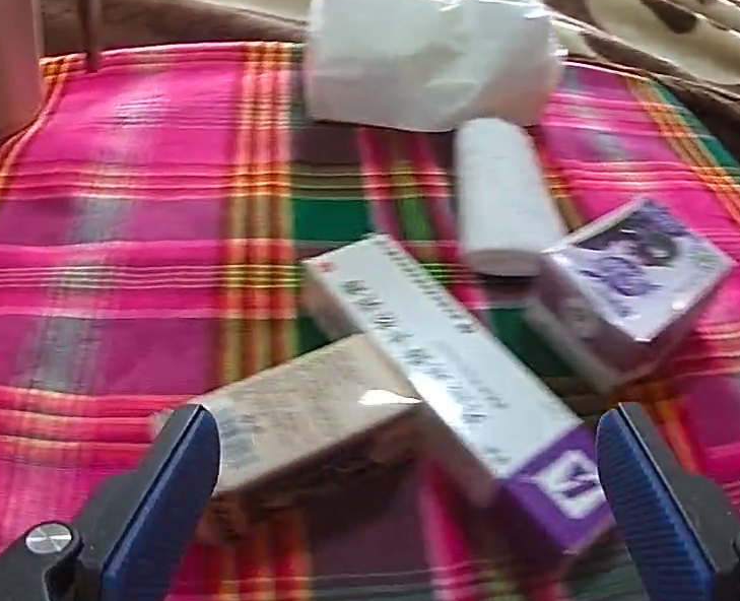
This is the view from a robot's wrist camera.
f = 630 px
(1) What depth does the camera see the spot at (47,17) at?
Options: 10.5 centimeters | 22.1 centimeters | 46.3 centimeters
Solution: 46.3 centimeters
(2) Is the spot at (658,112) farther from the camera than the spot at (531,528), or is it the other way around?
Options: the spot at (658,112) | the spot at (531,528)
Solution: the spot at (658,112)
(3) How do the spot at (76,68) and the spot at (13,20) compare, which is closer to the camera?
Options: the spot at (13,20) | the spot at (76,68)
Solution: the spot at (13,20)
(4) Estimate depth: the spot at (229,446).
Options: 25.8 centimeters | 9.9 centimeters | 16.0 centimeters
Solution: 16.0 centimeters
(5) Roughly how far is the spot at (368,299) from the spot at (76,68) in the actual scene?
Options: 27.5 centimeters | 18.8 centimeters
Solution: 27.5 centimeters
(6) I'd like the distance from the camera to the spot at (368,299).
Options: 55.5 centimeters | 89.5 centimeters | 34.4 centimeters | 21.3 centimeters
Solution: 21.3 centimeters
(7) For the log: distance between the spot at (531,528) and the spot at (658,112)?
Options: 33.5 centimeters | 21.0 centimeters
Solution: 33.5 centimeters
